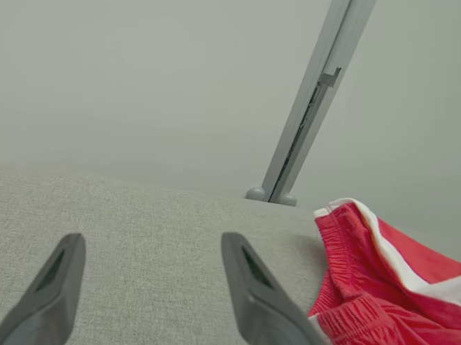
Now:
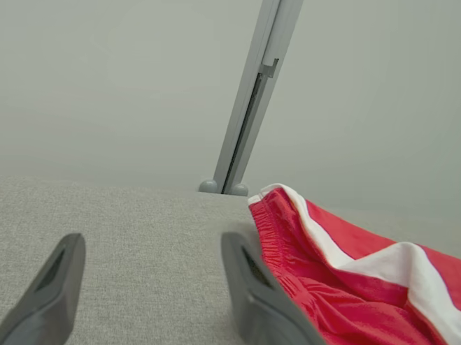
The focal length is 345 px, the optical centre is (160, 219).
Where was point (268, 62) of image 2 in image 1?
[330, 71]
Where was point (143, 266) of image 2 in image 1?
[207, 272]
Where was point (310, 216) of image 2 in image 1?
[382, 234]
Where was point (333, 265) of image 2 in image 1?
[408, 287]
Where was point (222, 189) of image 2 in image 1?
[269, 198]
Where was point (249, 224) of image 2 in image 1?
[311, 237]
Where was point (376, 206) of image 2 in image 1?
[431, 226]
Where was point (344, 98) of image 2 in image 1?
[407, 112]
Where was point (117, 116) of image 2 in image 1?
[170, 118]
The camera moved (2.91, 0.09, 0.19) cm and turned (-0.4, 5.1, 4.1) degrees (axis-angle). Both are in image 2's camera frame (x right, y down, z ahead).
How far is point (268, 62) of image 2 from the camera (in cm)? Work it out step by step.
Match in image 1: (330, 71)
Lens distortion: small
Corrected for the turn = (330, 71) rotated by (0.4, -5.1, -4.1) degrees = (283, 63)
Shift in x = 283 − 268 = 15 px
Pixels from centre = 283 − 160 = 123 px
Depth = (focal length × move right − pixels from centre × move ahead) ÷ shift = (345 × 2.91 − 123 × 0.19) ÷ 15 = (1003.95 − 23.37) ÷ 15 = 980.58 ÷ 15 = 65.4 cm
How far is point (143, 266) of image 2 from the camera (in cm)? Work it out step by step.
Match in image 1: (207, 272)
Lens distortion: small
Corrected for the turn = (207, 272) rotated by (0.4, -5.1, -4.1) degrees = (180, 267)
Shift in x = 180 − 143 = 37 px
Pixels from centre = 180 − 160 = 20 px
Depth = (focal length × move right − pixels from centre × move ahead) ÷ shift = (345 × 2.91 − 20 × 0.19) ÷ 37 = (1003.95 − 3.8) ÷ 37 = 1000.15 ÷ 37 = 27.0 cm
